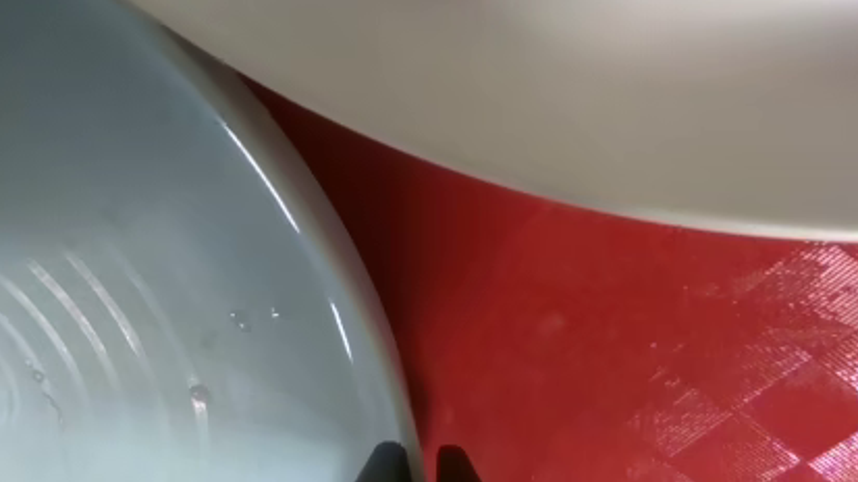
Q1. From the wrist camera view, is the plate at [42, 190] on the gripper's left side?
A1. Yes.

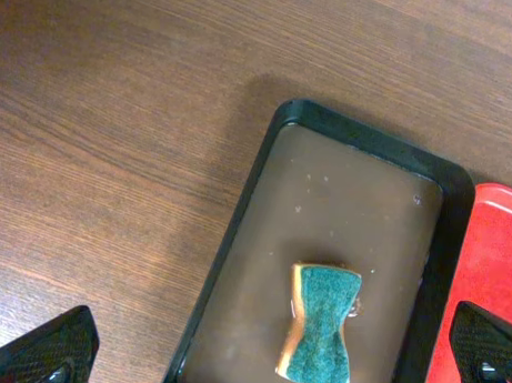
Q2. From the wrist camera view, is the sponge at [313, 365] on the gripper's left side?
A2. No.

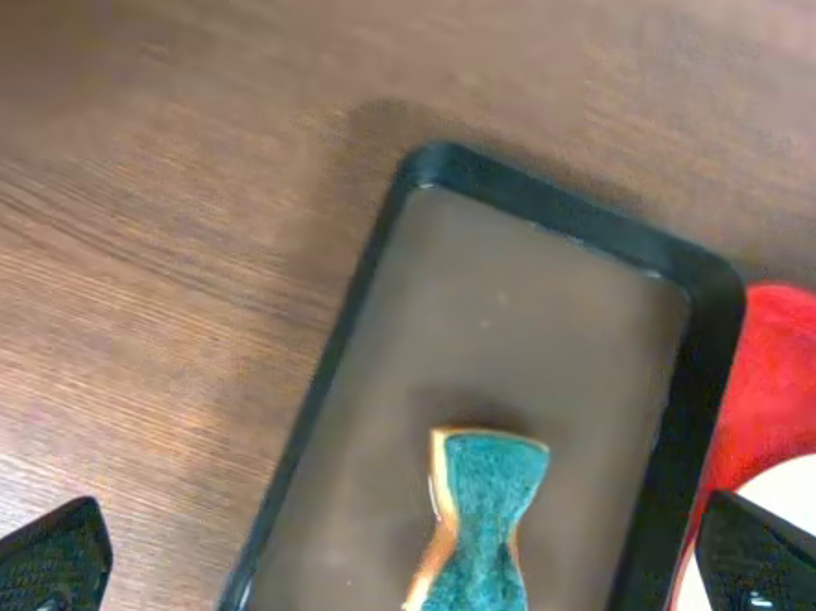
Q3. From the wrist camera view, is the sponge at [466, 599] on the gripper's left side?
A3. No.

